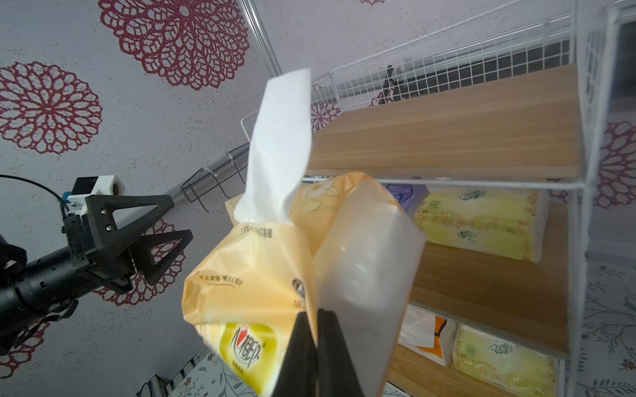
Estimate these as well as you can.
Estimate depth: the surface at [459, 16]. roughly 0.452 m
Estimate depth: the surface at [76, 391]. roughly 0.586 m
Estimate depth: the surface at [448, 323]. roughly 0.431 m
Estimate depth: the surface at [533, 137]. roughly 0.170 m
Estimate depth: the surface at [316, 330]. roughly 0.083 m
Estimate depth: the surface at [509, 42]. roughly 0.410 m
